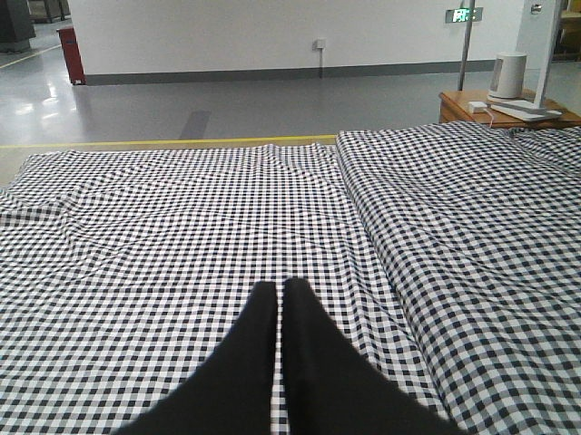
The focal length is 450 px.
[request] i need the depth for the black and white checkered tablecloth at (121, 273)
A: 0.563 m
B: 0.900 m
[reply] B
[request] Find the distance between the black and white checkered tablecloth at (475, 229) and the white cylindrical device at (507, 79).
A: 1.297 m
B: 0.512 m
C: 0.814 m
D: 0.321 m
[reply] A
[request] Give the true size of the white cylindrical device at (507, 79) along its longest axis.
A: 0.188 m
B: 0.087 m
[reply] A
